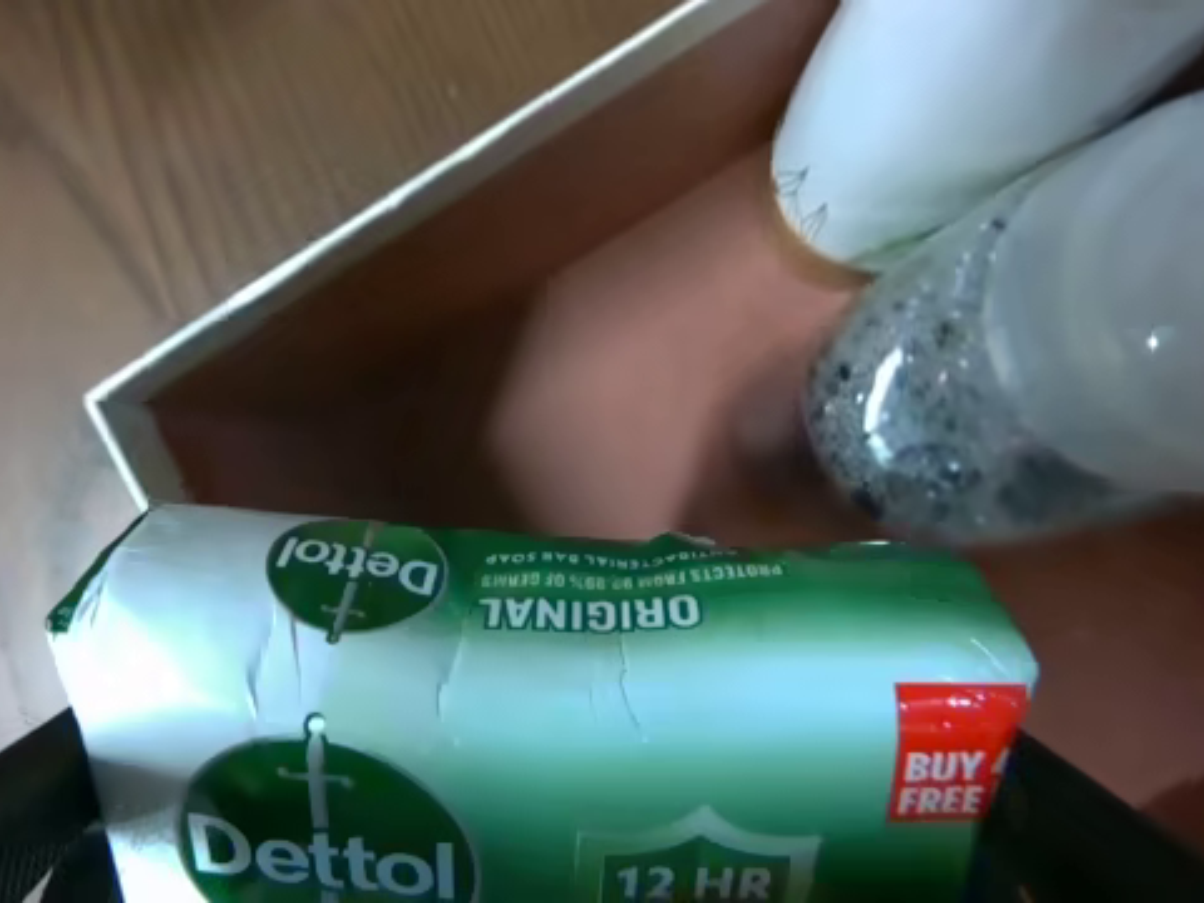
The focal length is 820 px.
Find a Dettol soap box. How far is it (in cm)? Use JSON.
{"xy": [407, 713], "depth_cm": 6.7}
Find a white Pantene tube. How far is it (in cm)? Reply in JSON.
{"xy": [954, 89], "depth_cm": 11.1}
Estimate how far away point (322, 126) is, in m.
0.219
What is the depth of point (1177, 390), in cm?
8.1
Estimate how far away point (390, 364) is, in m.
0.206
